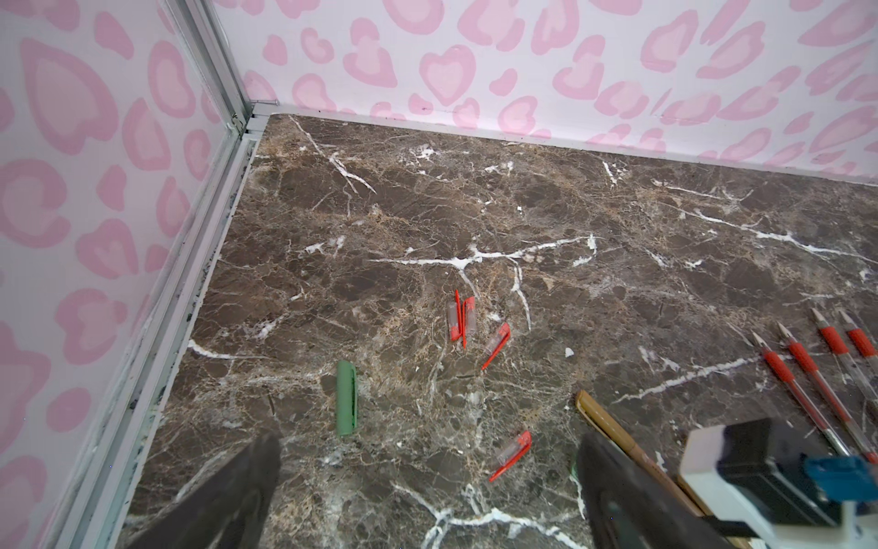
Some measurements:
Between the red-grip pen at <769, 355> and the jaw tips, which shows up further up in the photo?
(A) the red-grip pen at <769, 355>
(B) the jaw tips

A

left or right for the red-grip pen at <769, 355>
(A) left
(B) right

B

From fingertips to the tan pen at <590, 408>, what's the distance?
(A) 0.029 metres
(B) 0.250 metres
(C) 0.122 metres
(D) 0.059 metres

B

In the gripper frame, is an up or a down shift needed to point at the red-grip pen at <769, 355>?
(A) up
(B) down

B

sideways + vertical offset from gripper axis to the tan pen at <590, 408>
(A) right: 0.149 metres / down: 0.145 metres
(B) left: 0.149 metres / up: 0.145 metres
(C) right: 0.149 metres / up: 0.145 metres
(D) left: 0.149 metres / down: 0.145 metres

A

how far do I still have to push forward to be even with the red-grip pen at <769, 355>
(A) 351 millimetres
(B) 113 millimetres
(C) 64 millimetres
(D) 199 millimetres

D

